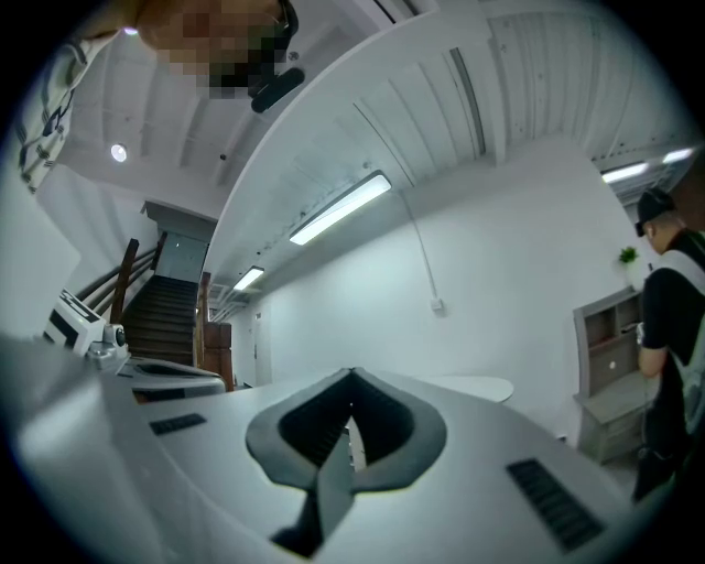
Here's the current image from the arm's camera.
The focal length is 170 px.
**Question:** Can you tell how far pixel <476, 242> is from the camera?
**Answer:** 111.8cm

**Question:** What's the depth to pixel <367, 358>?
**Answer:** 156.0cm

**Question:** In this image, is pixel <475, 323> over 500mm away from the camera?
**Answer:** Yep

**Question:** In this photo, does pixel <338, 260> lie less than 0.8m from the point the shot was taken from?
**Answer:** Nope

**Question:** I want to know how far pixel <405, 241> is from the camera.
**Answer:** 152.0cm

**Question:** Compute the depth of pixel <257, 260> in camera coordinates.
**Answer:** 262.6cm

